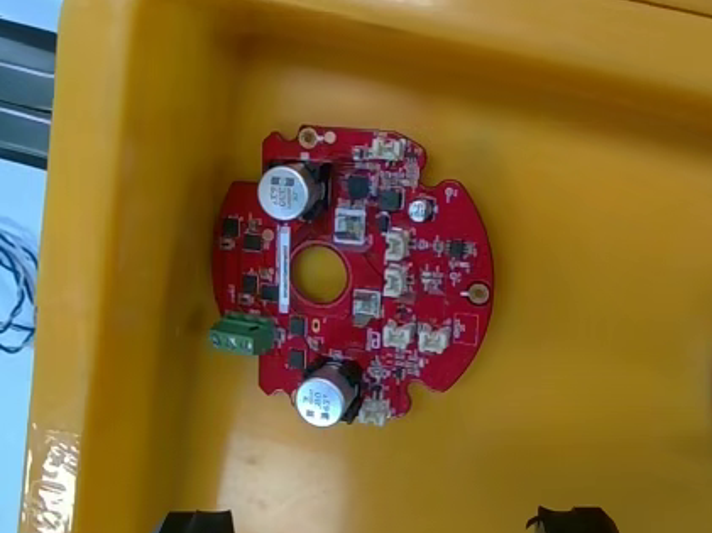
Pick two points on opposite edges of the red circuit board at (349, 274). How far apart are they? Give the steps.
Actual size ≈ 9.1 cm
Opposite edges: (214, 262), (493, 288)
Size in pixels = √((493 − 214)² + (288 − 262)²) = 280 px
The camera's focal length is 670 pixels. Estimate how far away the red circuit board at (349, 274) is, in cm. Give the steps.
Distance from the camera = focal length × actual size ÷ size in pixels = 670 × 9.1 ÷ 280 = 21.8 cm
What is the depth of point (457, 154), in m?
0.21
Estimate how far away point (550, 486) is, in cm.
22.4
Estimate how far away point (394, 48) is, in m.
0.18
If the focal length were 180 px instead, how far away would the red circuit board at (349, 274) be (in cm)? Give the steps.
Distance from the camera = focal length × actual size ÷ size in pixels = 180 × 9.1 ÷ 280 = 5.8 cm
